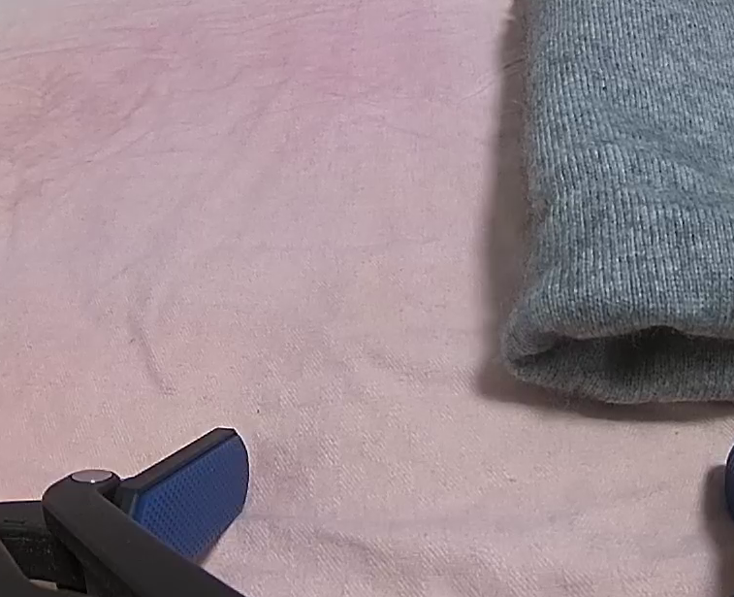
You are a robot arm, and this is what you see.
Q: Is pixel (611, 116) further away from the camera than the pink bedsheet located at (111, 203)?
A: No.
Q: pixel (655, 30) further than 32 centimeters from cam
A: No.
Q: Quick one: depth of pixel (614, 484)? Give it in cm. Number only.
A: 12.8
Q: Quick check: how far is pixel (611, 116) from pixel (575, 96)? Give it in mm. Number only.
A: 12
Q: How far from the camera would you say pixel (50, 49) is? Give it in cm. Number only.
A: 37.9
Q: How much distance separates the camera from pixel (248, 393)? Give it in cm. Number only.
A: 16.1
